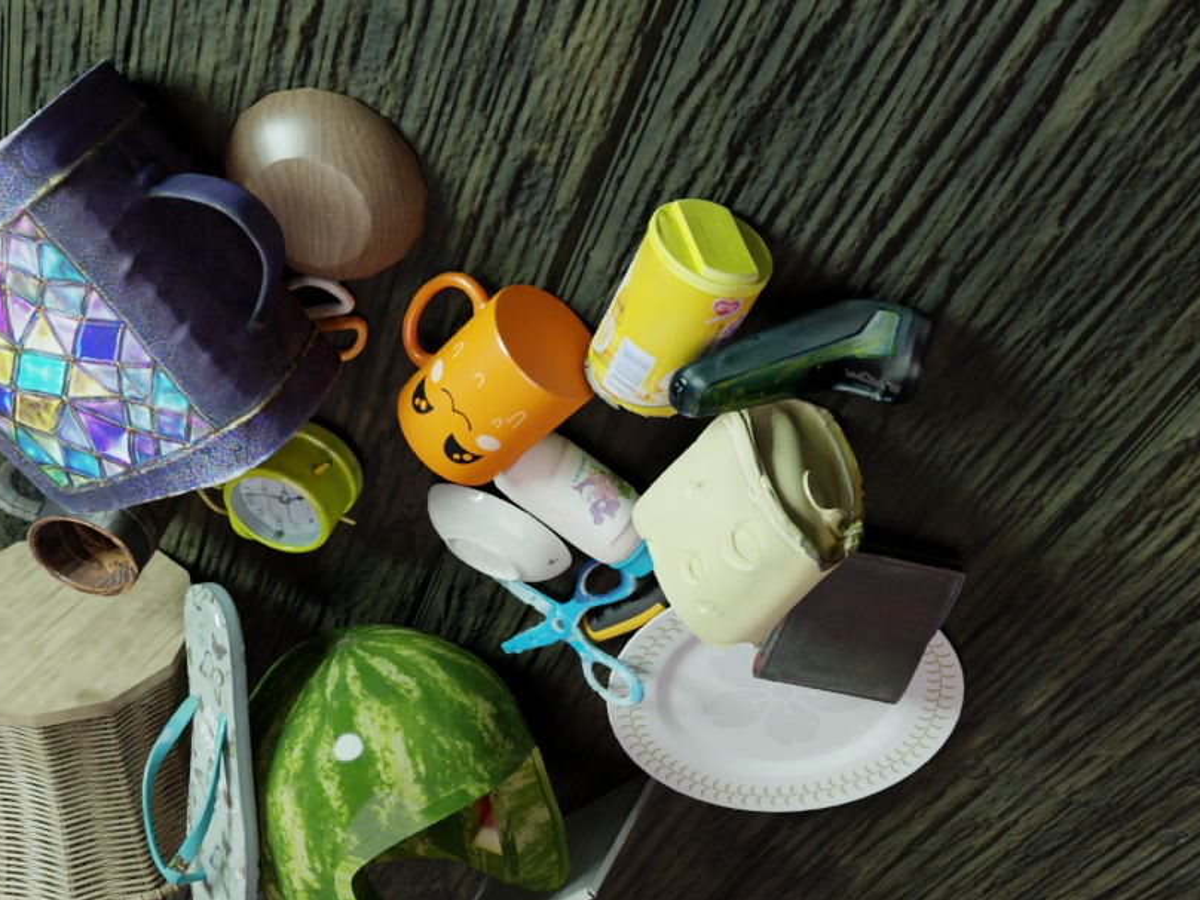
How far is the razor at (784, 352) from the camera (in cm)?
71.6
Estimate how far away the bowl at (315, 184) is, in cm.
74.9
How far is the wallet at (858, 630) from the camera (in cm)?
86.8
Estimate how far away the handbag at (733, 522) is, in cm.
79.0
